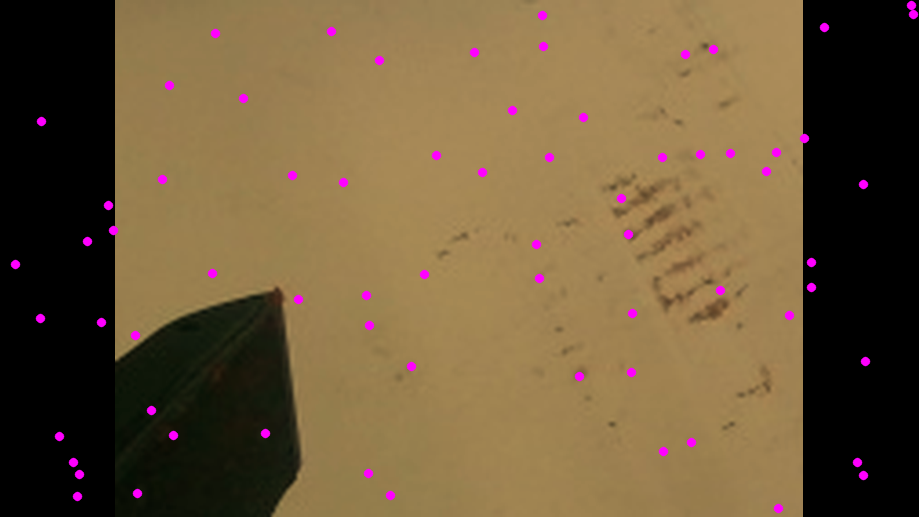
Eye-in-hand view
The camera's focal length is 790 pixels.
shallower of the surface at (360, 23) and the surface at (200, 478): The surface at (200, 478).
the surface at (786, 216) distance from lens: 30 cm.
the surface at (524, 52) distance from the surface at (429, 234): 10 cm.
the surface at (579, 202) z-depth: 32 cm.
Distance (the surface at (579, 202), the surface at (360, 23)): 15 cm.
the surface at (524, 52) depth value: 36 cm.
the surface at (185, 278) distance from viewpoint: 35 cm.
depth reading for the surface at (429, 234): 33 cm.
